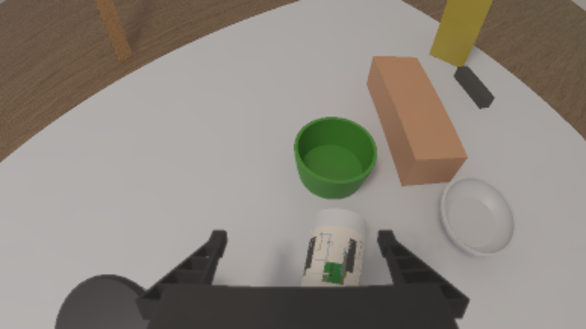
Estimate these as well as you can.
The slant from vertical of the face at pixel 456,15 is 0 degrees.
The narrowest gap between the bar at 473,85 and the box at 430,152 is 85 mm.
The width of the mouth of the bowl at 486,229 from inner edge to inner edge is 81 mm.
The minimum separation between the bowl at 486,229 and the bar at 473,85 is 137 mm.
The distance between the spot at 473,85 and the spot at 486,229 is 209 mm.
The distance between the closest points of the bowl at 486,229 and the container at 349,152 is 72 mm.
